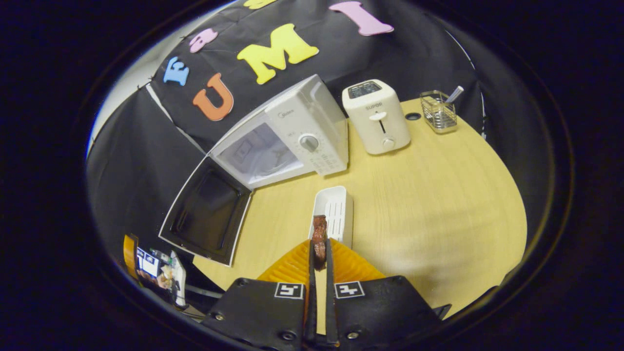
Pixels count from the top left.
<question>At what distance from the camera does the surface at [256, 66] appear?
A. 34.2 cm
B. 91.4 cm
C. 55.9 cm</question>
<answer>C. 55.9 cm</answer>
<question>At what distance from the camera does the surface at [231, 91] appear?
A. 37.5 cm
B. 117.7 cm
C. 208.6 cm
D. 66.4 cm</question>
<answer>D. 66.4 cm</answer>
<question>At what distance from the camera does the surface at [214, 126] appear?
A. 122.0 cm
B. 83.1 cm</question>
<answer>B. 83.1 cm</answer>
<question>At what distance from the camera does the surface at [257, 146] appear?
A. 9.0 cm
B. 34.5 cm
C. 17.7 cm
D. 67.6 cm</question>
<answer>D. 67.6 cm</answer>
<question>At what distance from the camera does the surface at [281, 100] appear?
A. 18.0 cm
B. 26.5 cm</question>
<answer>B. 26.5 cm</answer>
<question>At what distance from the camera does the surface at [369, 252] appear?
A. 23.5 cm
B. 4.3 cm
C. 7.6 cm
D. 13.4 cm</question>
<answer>A. 23.5 cm</answer>
